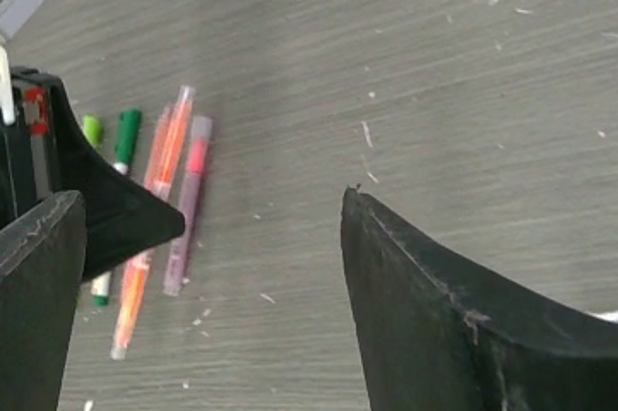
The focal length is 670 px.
Of the left or right border of the picture, which does the pink pen located at (201, 127) sit away from?
Right.
After exchanging the two side halves of this picture, would the left half contain the pink pen located at (201, 127)?
No.
